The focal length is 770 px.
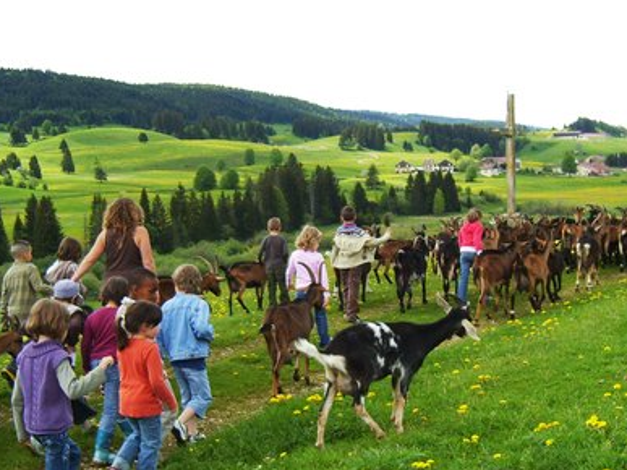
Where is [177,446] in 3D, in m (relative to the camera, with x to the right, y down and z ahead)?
(-1.74, 2.71, 9.80)

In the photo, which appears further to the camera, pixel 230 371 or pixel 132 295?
pixel 230 371

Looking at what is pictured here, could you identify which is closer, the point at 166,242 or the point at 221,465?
the point at 221,465

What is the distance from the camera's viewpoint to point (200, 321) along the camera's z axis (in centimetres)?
932

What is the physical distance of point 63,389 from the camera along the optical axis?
711cm

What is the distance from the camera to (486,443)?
7.51 metres

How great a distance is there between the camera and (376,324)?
28.6ft

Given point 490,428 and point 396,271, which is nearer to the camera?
point 490,428

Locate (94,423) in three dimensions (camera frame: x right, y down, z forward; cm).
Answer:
(-304, 264, 1078)

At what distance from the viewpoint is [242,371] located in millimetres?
14187

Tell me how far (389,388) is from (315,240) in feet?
11.8

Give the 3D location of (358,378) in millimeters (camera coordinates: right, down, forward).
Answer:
(498, 1574, 8311)

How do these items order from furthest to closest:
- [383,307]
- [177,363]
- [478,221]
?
[383,307], [478,221], [177,363]

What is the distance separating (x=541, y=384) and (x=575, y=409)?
1510 millimetres

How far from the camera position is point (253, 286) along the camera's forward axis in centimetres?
2216

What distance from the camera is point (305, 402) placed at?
1054cm

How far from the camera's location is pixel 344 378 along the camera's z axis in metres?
8.31

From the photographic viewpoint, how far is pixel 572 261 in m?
23.9

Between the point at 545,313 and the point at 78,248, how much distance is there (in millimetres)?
10182

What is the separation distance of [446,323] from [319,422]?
2.11m

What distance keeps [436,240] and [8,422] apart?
16191mm

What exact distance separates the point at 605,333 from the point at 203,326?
7.26 metres

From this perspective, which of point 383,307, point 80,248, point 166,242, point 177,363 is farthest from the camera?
point 166,242
